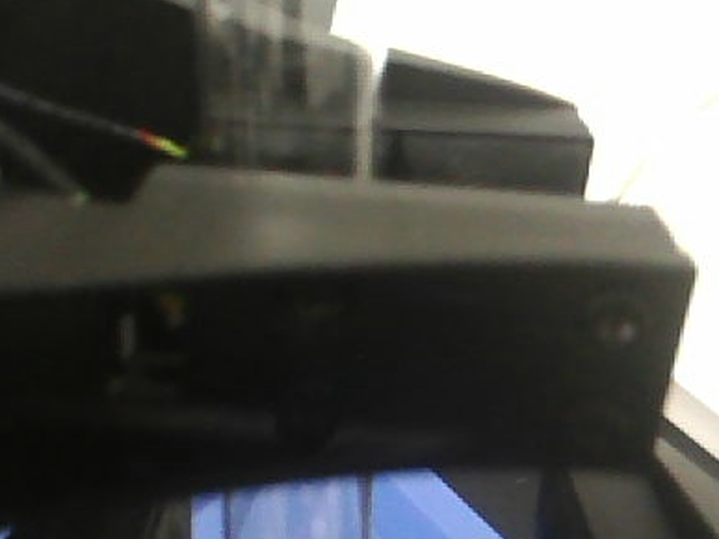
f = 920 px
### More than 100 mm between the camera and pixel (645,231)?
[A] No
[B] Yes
A

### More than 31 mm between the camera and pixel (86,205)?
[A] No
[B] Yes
B

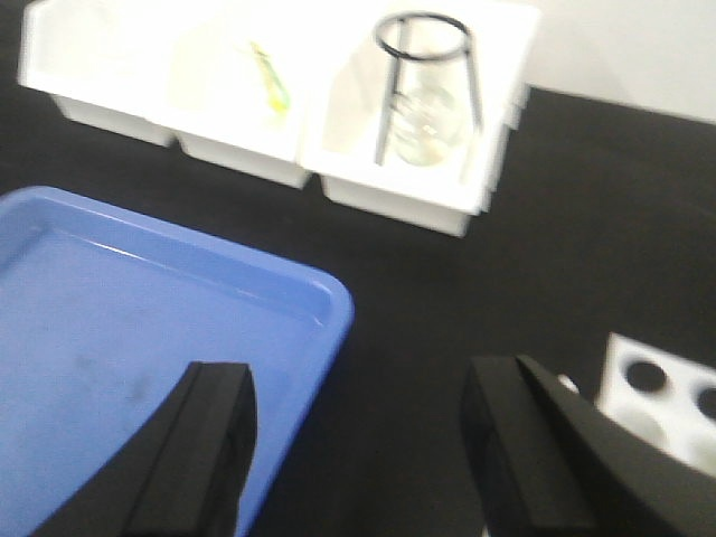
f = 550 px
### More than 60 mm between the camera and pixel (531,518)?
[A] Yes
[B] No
A

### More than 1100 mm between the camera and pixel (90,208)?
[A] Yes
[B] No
B

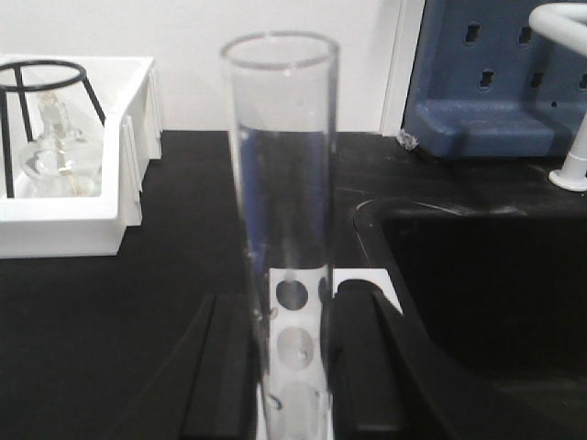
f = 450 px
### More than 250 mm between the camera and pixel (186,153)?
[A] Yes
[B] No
A

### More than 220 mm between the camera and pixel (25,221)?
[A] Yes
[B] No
A

